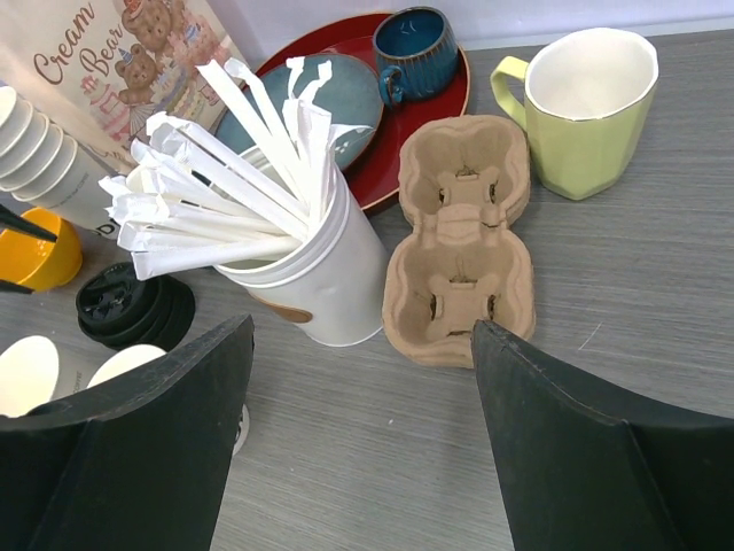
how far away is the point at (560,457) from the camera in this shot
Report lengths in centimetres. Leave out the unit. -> 8.2
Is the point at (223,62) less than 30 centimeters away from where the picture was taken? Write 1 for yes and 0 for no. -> 0
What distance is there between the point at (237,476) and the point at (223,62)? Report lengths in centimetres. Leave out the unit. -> 50.3
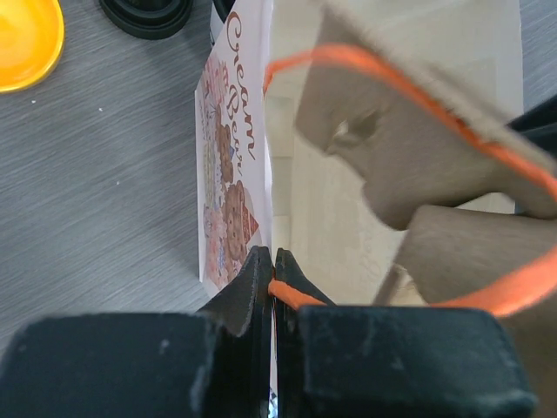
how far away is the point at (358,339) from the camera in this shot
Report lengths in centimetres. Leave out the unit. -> 3.3
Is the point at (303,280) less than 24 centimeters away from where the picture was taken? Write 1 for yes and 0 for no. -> 1
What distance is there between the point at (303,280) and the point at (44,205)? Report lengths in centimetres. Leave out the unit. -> 32.4
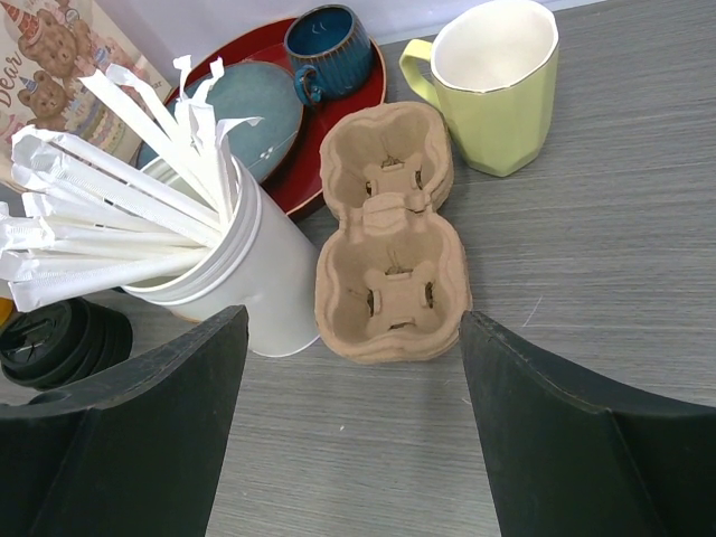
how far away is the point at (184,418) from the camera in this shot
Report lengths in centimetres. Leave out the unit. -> 9.7
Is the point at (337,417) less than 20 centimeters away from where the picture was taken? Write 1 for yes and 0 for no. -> 0
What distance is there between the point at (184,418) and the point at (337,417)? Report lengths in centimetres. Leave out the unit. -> 25.2
